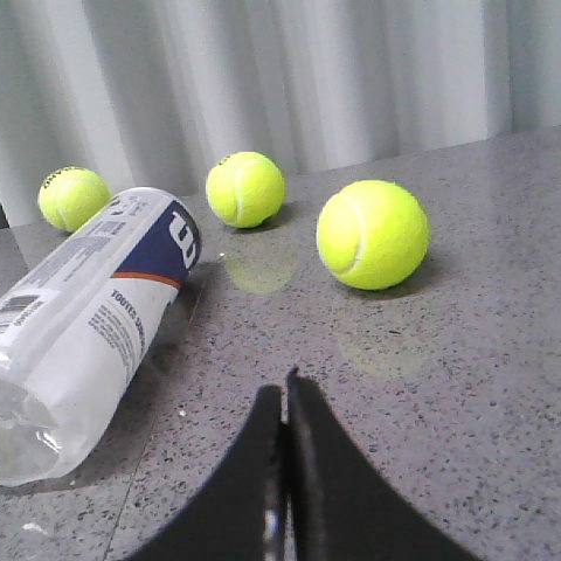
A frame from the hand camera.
<question>Any idea how wide the ball is? (Unit: centimetres) Just the number.</question>
<answer>6.6</answer>
<question>Please determine how far apart the ball seen at column 373, row 234 and the tennis can seen at column 71, row 320 are. (Unit: centimetres) Just the number.</question>
<answer>16.1</answer>
<question>Can you tell how far the tennis can is from the camera? (Unit: centimetres) Just the number.</question>
<answer>25.3</answer>
<question>i need the depth for the ball
(Unit: centimetres) Just the number.</question>
<answer>31.5</answer>
